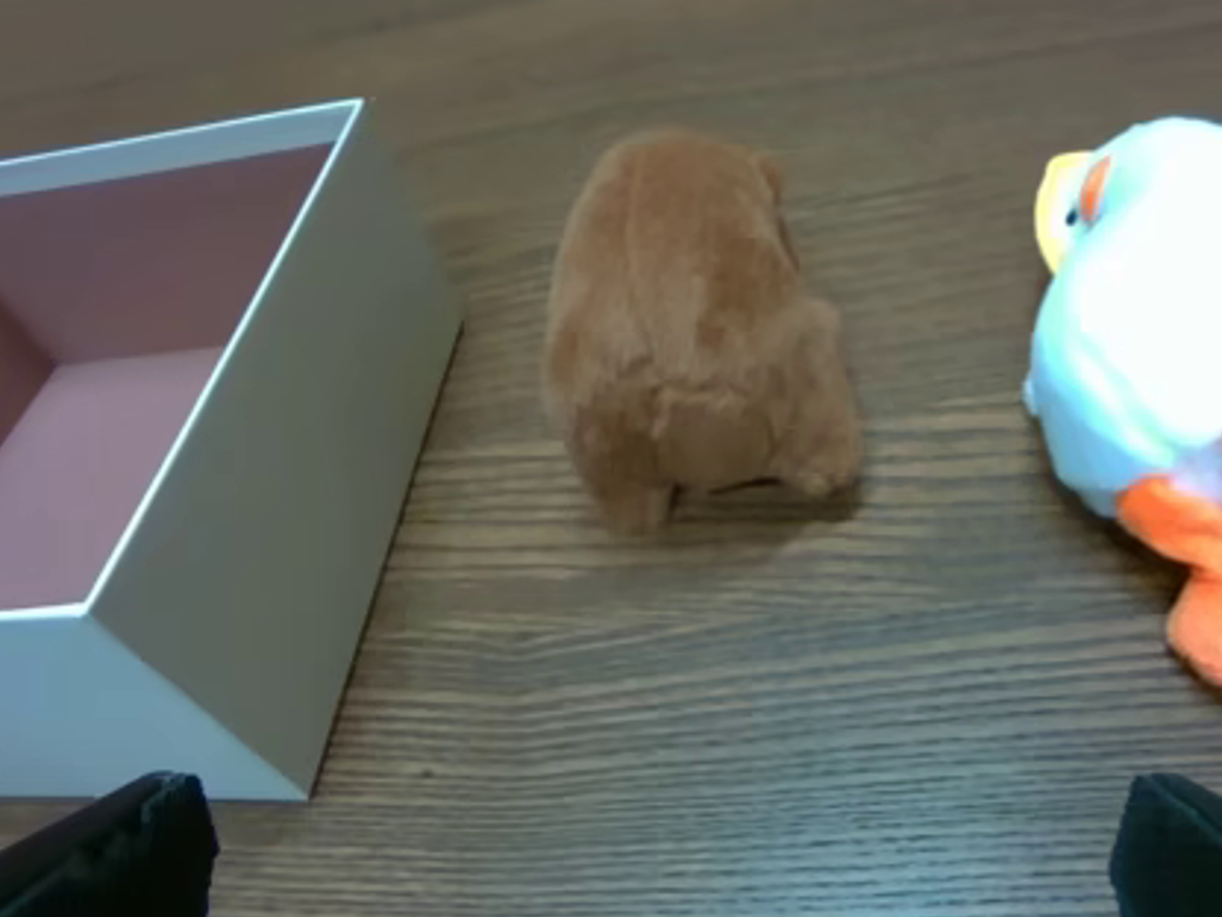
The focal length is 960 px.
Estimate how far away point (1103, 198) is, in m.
0.26
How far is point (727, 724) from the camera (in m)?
0.24
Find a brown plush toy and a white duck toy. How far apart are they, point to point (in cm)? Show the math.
Brown plush toy: pixel (700, 395), depth ≈ 23.3 cm
White duck toy: pixel (1208, 386), depth ≈ 20.8 cm
Gap across the image ≈ 11.1 cm
Depth gap = 23.3 − 20.8 = 2.5 cm
Straight-line distance = √(gap across the image² + depth gap²) = √(11.1² + 2.5²) = 11.4 cm
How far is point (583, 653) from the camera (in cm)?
25.9
